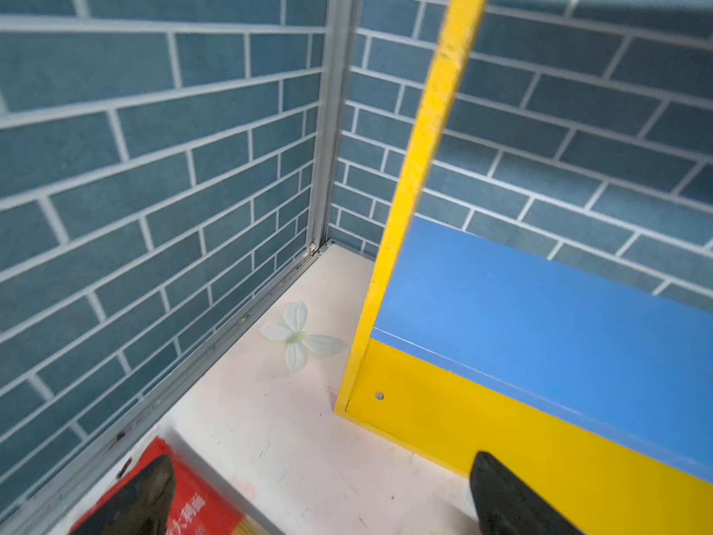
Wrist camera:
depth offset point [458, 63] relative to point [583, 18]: -22 centimeters.
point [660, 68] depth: 36 centimeters.
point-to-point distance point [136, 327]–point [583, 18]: 57 centimeters.
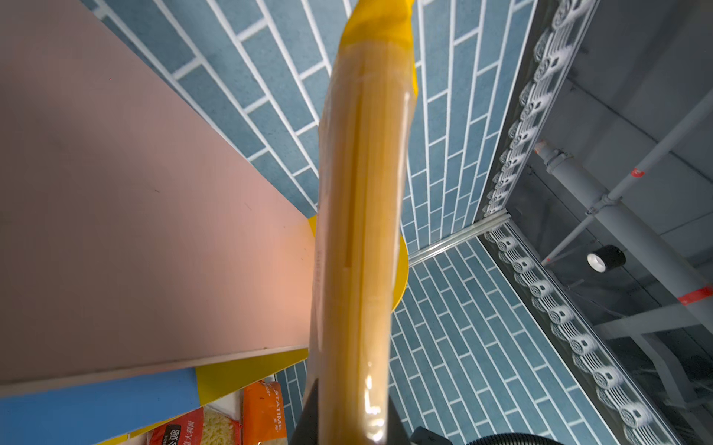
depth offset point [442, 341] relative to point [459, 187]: 14 centimeters.
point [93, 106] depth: 13 centimeters.
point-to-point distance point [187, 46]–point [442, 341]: 85 centimeters.
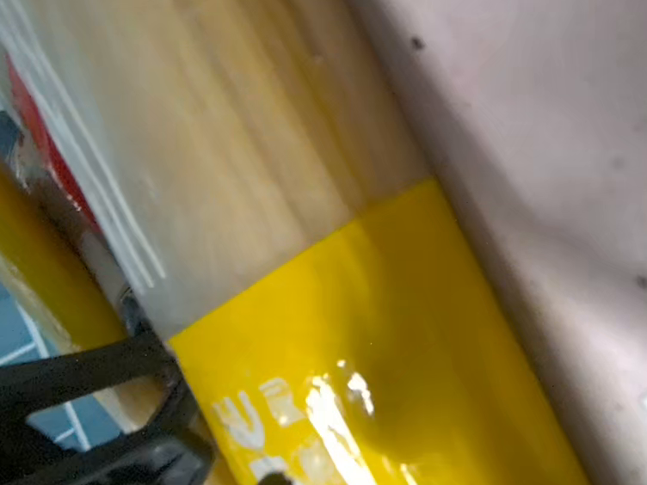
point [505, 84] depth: 9 centimeters.
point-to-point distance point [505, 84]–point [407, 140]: 2 centimeters.
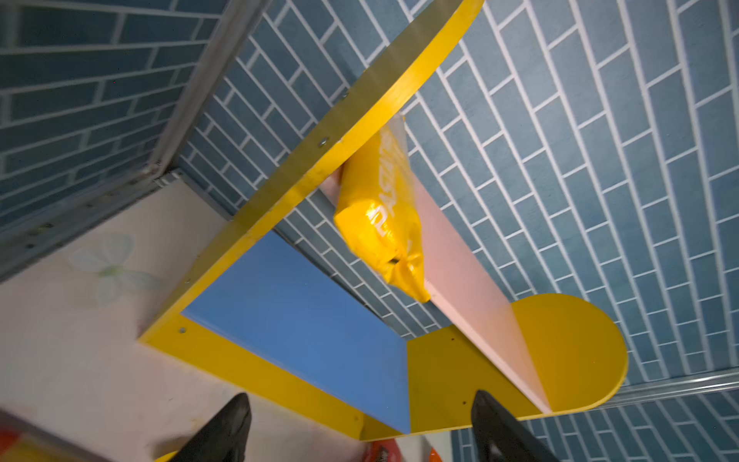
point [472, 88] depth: 40 centimeters.
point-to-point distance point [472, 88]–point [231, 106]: 42 centimeters.
